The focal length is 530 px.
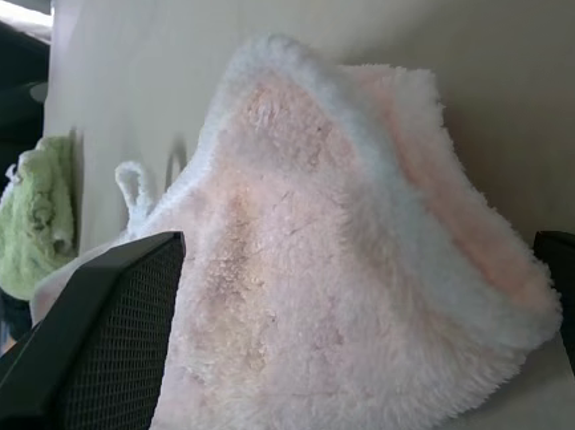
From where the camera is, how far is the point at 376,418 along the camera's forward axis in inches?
4.28

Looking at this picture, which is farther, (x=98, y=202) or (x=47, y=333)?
(x=98, y=202)

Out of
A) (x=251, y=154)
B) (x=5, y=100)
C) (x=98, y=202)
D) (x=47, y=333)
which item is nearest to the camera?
(x=47, y=333)

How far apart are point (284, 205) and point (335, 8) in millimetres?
71

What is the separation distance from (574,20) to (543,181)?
1.19 inches

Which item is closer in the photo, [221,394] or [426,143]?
[426,143]

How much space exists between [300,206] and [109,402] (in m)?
0.063

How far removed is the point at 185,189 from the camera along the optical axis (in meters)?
0.162

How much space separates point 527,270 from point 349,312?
3.8cm

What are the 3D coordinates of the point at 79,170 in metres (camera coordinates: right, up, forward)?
(-0.204, 0.044, 0.521)

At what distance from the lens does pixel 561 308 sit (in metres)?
0.083

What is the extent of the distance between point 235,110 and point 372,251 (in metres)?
0.049

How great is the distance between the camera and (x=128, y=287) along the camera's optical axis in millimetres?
76

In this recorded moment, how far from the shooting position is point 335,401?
0.384ft

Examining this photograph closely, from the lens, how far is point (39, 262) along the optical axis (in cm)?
49.9

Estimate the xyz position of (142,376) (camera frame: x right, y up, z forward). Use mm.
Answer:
(-22, -24, 80)

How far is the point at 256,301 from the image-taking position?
0.463 feet

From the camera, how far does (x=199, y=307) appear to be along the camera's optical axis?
15.7 centimetres

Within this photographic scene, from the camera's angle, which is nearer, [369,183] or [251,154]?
[369,183]

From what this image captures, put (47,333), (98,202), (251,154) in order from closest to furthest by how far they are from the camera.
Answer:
(47,333)
(251,154)
(98,202)

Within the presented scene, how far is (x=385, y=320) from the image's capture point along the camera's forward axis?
10.1 centimetres

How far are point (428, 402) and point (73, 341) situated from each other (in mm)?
64

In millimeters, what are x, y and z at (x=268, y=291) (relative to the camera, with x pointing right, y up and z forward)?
(-4, -19, 135)
